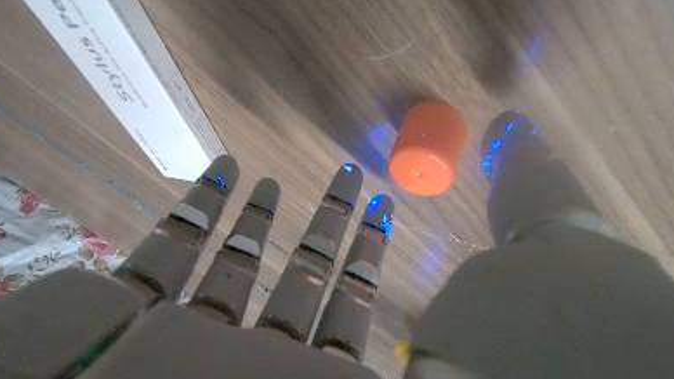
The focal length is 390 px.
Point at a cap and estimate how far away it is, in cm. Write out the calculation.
Position in the image: (429, 146)
Opposite edges: (397, 136), (461, 159)
Span in pixels = sqrt((461 - 397)**2 + (159 - 136)**2) = 68 px
True span ~ 2.5 cm
Distance = focal length * true span / span in pixels = 390 * 2.5 / 68 = 14.3 cm
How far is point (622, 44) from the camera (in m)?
0.112
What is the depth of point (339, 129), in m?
0.188
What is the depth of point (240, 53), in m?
0.176
